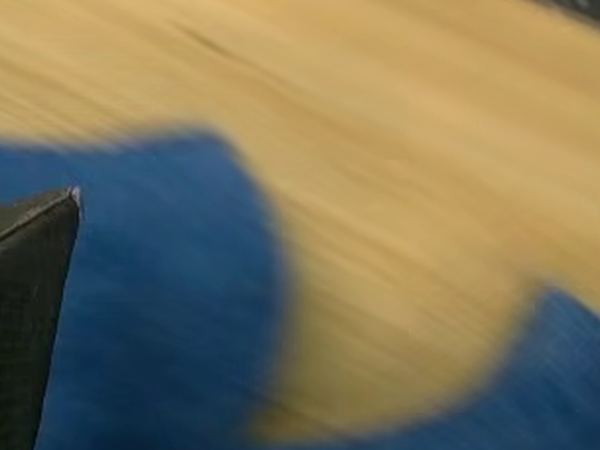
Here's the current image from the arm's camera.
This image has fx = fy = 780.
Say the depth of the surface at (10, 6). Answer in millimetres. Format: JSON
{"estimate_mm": 156}

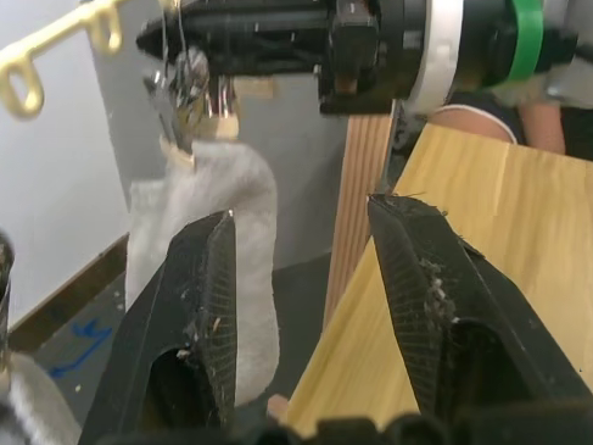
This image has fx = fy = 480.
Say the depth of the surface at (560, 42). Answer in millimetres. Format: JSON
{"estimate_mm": 176}

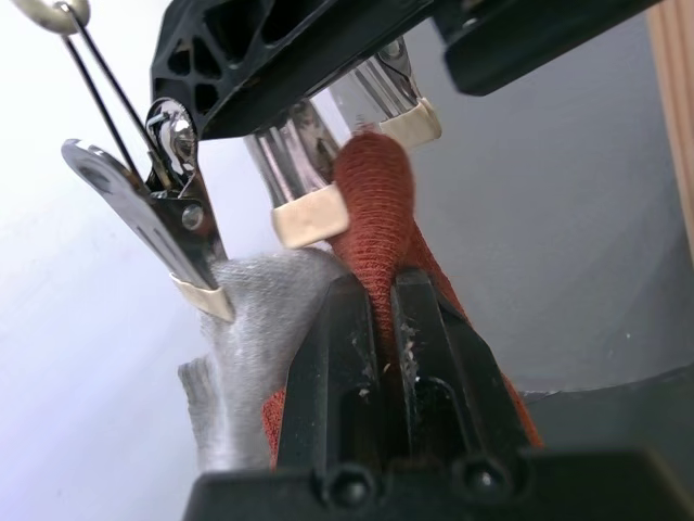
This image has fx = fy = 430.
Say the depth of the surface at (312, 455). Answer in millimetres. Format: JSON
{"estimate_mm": 60}

